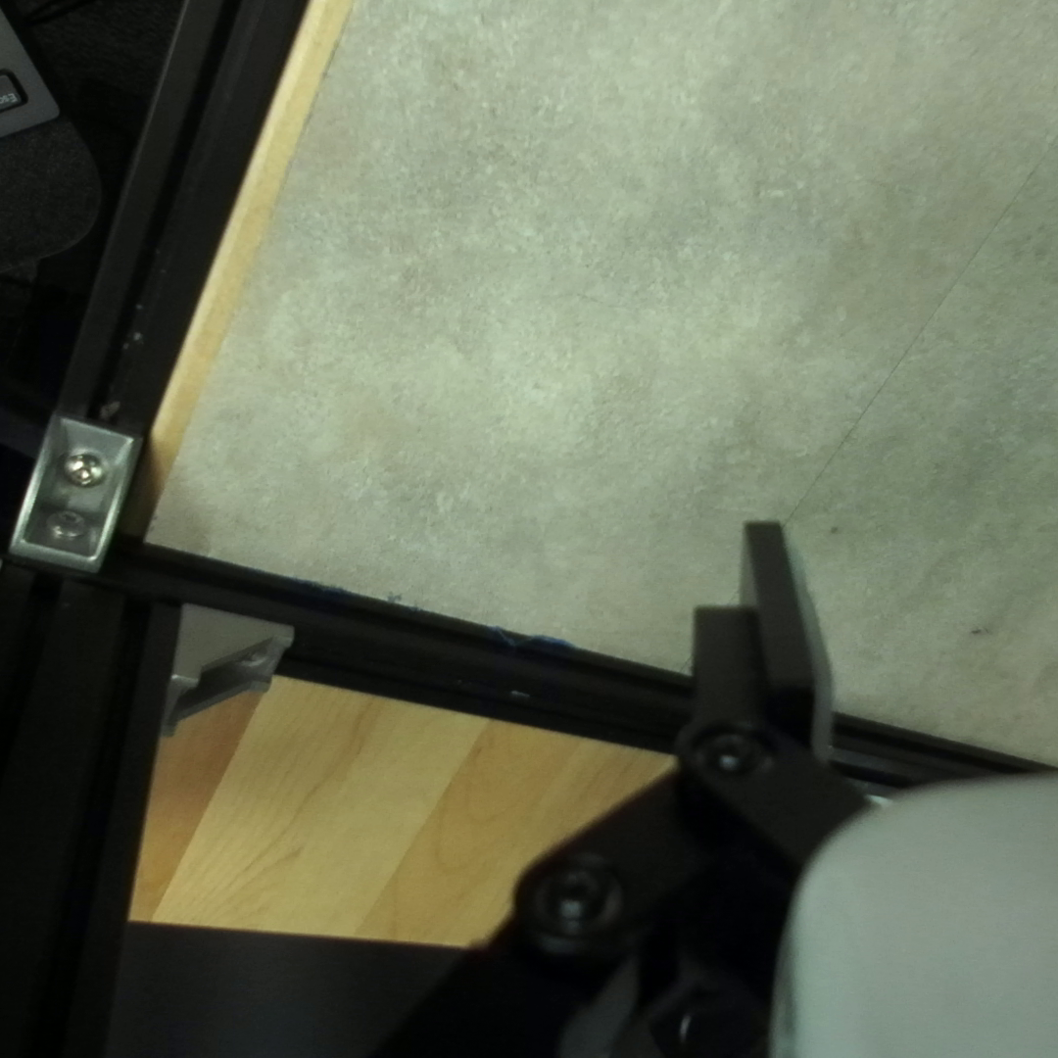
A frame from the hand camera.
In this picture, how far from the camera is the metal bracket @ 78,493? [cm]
Its depth is about 24.8 cm.
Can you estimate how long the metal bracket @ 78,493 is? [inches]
I'd put the metal bracket @ 78,493 at 1.3 in.
